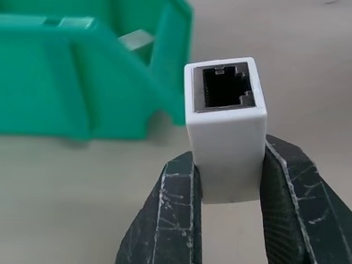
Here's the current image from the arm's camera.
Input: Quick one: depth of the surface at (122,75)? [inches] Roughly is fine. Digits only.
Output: 6
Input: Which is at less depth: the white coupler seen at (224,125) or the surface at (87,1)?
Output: white coupler seen at (224,125)
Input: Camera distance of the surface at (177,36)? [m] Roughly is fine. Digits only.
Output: 0.23
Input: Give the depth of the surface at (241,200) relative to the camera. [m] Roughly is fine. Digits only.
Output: 0.10
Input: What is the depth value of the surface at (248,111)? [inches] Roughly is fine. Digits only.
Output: 3
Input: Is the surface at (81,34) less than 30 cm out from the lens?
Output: Yes.
